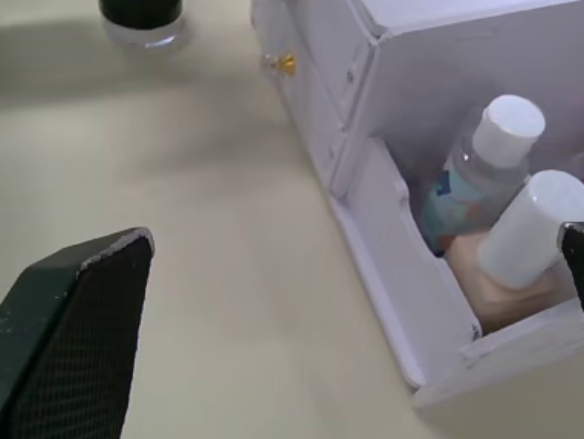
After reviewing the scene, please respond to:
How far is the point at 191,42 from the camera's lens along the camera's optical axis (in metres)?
0.387

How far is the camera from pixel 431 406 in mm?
281

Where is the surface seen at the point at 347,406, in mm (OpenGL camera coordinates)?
(25, -85, -276)

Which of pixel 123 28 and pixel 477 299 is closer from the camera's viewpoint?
pixel 477 299

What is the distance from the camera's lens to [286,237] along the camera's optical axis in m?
0.319

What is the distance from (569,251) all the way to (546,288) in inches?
5.35

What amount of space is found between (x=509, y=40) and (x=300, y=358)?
17.3cm

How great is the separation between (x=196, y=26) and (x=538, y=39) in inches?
8.86

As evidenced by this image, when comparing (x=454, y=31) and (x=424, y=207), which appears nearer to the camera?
(x=454, y=31)

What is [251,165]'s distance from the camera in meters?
0.341

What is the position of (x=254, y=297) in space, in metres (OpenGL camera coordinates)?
(-0.018, -0.038, -0.299)

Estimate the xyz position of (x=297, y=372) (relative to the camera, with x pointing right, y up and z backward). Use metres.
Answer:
(0.003, -0.071, -0.281)

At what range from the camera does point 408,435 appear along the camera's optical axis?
272mm

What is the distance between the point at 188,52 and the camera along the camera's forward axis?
1.251 ft

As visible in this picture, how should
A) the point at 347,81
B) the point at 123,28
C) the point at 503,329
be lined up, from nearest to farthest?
the point at 503,329 < the point at 347,81 < the point at 123,28

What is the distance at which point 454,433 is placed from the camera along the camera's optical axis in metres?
0.275

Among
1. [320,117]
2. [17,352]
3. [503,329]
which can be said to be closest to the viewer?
[17,352]

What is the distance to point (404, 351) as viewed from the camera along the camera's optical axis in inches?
11.02

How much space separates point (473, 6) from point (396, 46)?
4.3 centimetres

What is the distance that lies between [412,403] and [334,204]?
10.8cm

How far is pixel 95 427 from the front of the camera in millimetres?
76

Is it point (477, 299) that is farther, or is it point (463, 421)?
point (463, 421)

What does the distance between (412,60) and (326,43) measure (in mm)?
52
